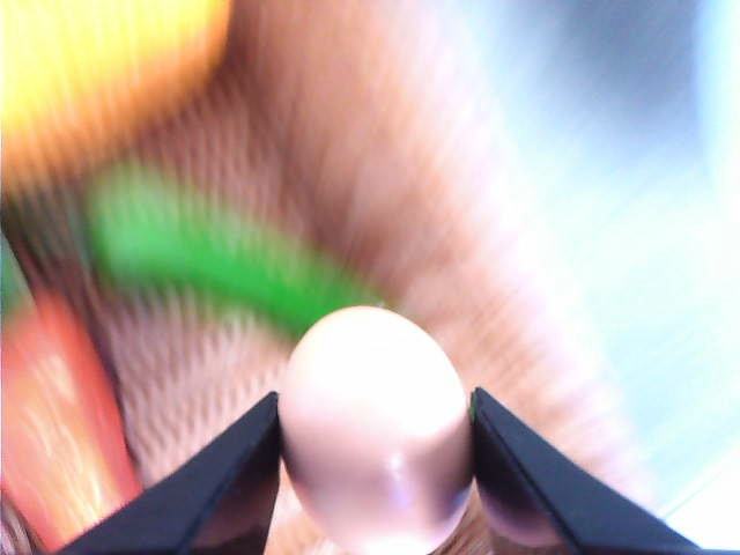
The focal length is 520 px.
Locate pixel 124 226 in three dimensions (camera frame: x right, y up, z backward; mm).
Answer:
(-80, 16, -162)

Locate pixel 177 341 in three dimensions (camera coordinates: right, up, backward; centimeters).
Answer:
(-7.6, -2.4, -19.3)

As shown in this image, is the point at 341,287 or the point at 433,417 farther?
the point at 341,287

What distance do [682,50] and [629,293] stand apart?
11.9cm

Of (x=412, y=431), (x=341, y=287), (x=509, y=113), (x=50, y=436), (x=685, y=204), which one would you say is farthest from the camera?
(x=685, y=204)

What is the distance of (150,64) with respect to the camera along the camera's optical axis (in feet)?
0.551

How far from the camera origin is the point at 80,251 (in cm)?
18.0

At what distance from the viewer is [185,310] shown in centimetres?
19.3

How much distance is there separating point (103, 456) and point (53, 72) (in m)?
0.113

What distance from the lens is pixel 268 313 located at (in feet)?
0.571

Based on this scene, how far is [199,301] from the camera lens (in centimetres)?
19.3

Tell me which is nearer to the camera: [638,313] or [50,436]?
[50,436]

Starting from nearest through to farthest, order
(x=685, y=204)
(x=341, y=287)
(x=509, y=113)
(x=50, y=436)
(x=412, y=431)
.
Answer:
(x=412, y=431) → (x=50, y=436) → (x=341, y=287) → (x=509, y=113) → (x=685, y=204)

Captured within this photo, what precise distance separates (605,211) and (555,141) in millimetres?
40

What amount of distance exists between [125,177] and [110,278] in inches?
1.43

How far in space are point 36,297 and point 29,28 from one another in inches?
3.04

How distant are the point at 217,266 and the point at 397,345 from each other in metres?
0.078

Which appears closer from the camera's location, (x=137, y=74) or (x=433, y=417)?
(x=433, y=417)

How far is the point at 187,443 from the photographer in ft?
0.631

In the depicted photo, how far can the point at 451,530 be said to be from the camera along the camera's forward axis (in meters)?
0.113

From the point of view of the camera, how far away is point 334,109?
0.180m

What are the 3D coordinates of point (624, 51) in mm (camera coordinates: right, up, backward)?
(111, 104, -243)

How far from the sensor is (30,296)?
160mm
